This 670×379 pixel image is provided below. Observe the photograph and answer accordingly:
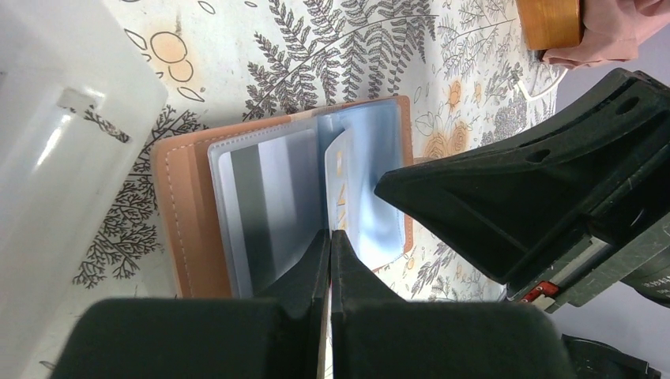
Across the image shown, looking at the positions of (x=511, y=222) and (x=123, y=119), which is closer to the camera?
(x=123, y=119)

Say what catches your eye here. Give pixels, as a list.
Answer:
- clear sleeves (269, 197)

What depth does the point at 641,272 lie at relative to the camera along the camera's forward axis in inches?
5.46

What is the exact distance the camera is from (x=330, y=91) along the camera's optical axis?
0.164 meters

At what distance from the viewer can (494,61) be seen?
1.008 ft

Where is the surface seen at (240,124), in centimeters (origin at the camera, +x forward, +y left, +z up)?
(11.8, 3.3, 2.4)

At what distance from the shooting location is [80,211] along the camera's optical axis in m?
0.070

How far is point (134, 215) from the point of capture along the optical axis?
0.361ft

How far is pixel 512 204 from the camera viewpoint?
0.157 m

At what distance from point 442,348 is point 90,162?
72mm

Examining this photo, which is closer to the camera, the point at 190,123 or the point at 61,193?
the point at 61,193

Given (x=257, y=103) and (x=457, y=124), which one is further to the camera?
(x=457, y=124)

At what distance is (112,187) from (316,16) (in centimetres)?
11.6

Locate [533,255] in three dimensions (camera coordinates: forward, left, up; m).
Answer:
(0.154, -0.090, -0.028)

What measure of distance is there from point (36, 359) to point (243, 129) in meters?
0.091

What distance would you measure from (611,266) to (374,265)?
0.369 feet

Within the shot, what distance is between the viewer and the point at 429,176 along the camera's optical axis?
0.549ft

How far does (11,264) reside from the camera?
0.061m
